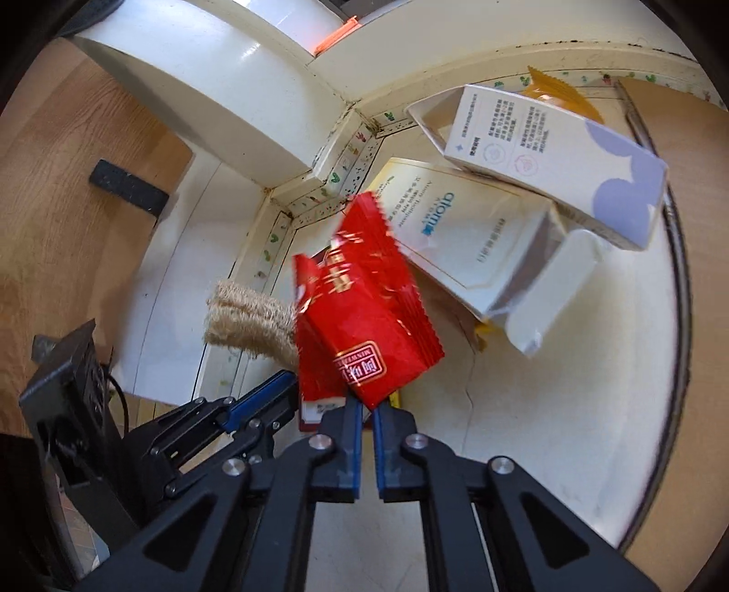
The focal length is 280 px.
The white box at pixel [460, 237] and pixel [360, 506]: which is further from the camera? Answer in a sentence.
Comparing the white box at pixel [460, 237] with pixel [360, 506], the object at greater depth is pixel [360, 506].
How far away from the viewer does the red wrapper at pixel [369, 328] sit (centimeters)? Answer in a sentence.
The red wrapper at pixel [369, 328] has a depth from the camera of 10.3 centimeters.
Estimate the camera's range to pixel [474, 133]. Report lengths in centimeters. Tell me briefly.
Along the camera's viewing axis, pixel [474, 133] is 8.3 centimeters out.
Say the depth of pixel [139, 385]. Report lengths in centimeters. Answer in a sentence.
Relative to the camera, pixel [139, 385] sits at a depth of 20.7 centimeters.
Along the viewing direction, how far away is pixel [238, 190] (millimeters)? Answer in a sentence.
In this image, the depth of pixel [238, 190] is roughly 267 millimeters.
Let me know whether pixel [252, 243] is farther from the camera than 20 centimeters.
yes
